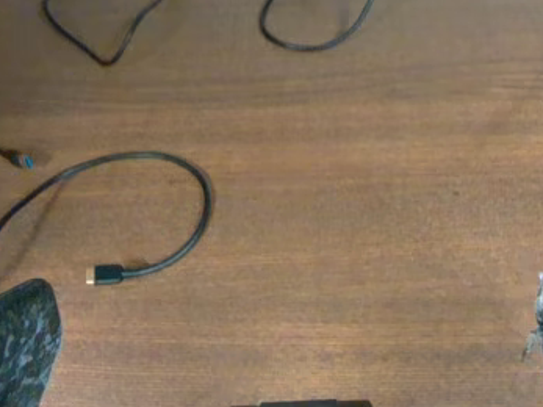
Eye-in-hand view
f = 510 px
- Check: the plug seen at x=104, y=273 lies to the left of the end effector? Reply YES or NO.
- YES
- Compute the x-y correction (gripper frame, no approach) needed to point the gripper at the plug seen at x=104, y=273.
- left: 6 in / down: 8 in
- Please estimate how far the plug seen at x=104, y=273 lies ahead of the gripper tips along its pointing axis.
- 9 in
